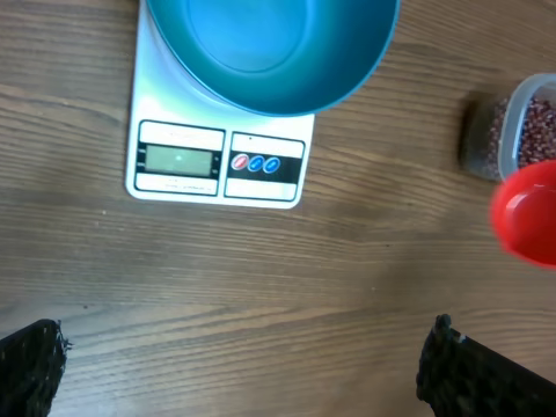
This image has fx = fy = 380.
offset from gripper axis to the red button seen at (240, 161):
left by 0.01 m, then down by 0.03 m
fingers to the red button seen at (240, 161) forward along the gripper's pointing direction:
0.23 m
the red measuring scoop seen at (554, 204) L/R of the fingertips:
right
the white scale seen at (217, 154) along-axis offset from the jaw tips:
0.23 m
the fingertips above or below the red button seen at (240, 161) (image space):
below
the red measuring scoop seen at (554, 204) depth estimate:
0.22 m
